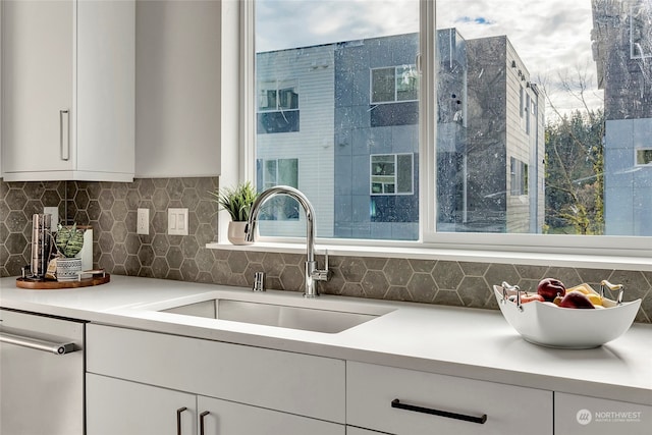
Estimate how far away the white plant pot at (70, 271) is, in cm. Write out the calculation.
Edge pixels: (56, 269), (82, 269)
Actual size ~ 10.1 cm
Size in the image = 82 - 56 = 26 px
Focal length ~ 590 px
Depth = focal length * actual size / size in the image = 590 * 10.1 / 26 = 229.2 cm
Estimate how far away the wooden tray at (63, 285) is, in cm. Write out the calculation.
Edge pixels: (16, 285), (110, 279)
Actual size ~ 36.6 cm
Size in the image = sqrt((110 - 16)**2 + (285 - 279)**2) = 94 px
Depth = focal length * actual size / size in the image = 590 * 36.6 / 94 = 229.7 cm
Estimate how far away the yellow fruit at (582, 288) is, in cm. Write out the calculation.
Edge pixels: (566, 288), (598, 294)
Actual size ~ 7.8 cm
Size in the image = sqrt((598 - 566)**2 + (294 - 288)**2) = 33 px
Depth = focal length * actual size / size in the image = 590 * 7.8 / 33 = 139.5 cm
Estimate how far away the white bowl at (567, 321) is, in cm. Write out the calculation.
Edge pixels: (492, 289), (640, 307)
Actual size ~ 33.3 cm
Size in the image = sqrt((640 - 492)**2 + (307 - 289)**2) = 149 px
Depth = focal length * actual size / size in the image = 590 * 33.3 / 149 = 131.9 cm
